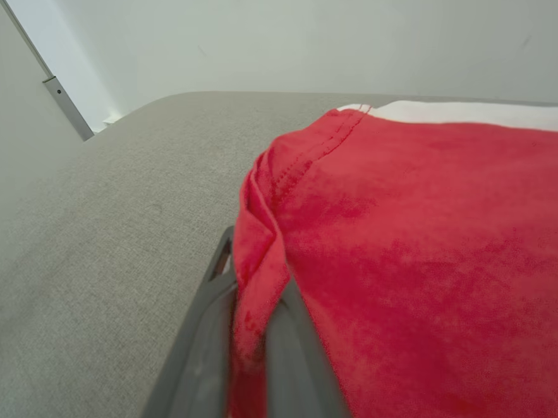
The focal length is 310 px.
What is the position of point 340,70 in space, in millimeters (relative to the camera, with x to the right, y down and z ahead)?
(102, -234, 538)

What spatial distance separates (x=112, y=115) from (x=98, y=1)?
393 millimetres

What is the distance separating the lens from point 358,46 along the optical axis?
0.500m

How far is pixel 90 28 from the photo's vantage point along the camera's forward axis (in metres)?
0.868

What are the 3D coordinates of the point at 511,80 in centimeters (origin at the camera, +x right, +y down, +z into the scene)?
(30.3, -16.8, 42.2)

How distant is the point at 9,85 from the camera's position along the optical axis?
674 mm

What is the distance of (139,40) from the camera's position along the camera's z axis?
782 millimetres

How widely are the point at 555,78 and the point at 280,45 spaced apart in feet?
1.334

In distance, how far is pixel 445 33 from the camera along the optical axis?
43.0 cm

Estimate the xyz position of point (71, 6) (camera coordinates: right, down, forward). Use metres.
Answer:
(-0.599, -0.586, 0.855)

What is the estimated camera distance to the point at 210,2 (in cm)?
59.8

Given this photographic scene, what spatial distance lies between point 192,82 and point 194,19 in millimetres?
149

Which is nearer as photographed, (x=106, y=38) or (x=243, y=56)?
(x=243, y=56)

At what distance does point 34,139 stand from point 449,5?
0.924 meters

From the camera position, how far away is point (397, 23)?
0.452 m

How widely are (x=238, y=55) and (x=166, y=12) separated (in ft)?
0.682

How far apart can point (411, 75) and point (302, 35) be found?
19.2 cm

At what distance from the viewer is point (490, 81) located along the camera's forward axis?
1.428ft

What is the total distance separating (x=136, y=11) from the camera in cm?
72.6
